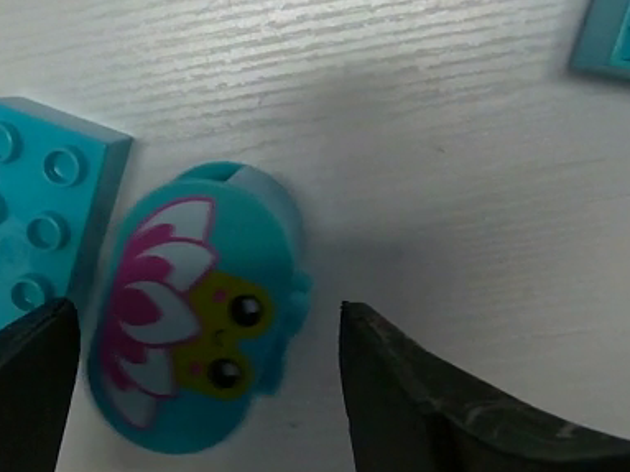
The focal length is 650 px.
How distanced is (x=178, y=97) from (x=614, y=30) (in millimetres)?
92

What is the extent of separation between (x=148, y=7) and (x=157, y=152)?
0.112ft

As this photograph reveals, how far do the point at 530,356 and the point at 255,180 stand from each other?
0.081 meters

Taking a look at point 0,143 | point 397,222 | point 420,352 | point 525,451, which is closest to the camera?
point 525,451

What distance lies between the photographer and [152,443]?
12.7cm

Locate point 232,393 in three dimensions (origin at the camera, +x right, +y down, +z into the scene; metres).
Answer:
(-0.016, 0.031, 0.124)

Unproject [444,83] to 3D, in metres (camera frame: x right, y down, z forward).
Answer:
(0.029, -0.035, 0.152)

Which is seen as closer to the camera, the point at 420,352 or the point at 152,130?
the point at 420,352

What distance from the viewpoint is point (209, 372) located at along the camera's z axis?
0.405 feet

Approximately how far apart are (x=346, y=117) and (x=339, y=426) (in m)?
0.080

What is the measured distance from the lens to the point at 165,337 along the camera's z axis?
0.398 feet

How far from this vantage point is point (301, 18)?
0.490 ft

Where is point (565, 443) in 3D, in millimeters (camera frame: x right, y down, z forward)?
(27, 22, 73)

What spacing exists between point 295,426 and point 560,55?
11.1cm

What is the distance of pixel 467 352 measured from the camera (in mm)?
166

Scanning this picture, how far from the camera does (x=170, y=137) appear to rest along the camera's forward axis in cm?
15.6

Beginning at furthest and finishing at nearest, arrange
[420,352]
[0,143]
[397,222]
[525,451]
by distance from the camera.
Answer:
[397,222] > [0,143] > [420,352] > [525,451]

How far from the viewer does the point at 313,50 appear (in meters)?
0.151

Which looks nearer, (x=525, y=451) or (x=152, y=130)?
(x=525, y=451)

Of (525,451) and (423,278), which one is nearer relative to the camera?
(525,451)

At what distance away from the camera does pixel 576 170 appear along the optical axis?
0.511 feet

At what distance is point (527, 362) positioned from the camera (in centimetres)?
16.6
